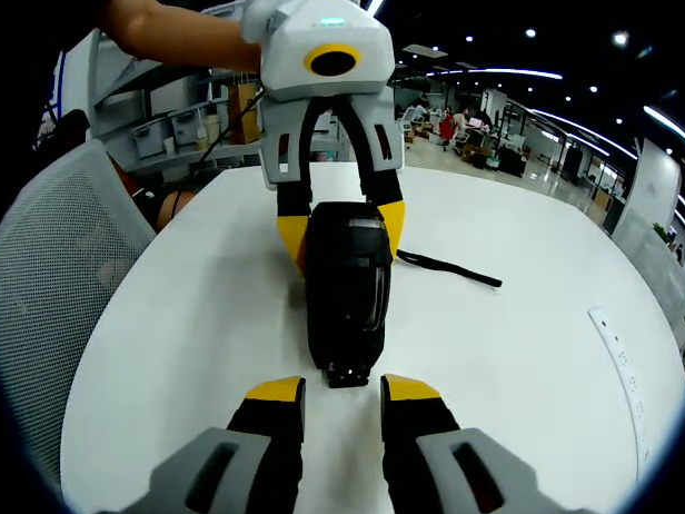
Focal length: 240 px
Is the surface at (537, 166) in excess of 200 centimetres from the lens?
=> yes
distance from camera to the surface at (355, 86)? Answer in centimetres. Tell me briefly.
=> Maybe 11.7 centimetres.
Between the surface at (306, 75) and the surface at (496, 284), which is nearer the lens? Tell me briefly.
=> Pretty sure it's the surface at (306, 75).
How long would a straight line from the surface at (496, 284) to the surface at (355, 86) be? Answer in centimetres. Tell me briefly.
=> approx 20.8 centimetres
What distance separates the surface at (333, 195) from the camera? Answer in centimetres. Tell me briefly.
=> I'd estimate 34.8 centimetres.
